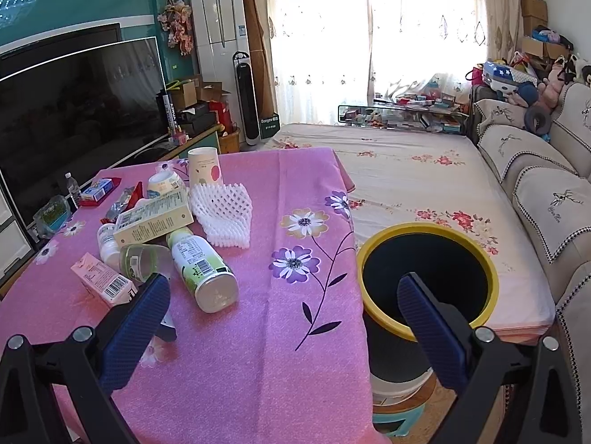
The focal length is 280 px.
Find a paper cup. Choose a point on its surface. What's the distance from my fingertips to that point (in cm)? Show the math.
Where the fingertips would meet: pixel (285, 275), depth ≈ 12.9 cm
Paper cup: pixel (204, 170), depth ≈ 47.3 cm
Ahead = object depth - fingertip depth = 47.3 - 12.9 = 34.4 cm
Right of the fingertips ≈ -14.0 cm
Down from the fingertips ≈ -8.8 cm
Straight-line distance = sqrt(ahead^2 + right^2 + down^2) = sqrt(34.4^2 + (-14.0)^2 + (-8.8)^2) = 38.2 cm
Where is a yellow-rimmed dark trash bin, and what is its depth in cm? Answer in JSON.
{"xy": [448, 261], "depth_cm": 42.3}
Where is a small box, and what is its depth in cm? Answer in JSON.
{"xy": [164, 214], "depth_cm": 35.8}
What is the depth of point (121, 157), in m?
1.75
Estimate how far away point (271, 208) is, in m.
0.47
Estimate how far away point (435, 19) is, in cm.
198.2
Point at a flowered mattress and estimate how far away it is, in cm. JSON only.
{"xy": [406, 176], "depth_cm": 159.4}
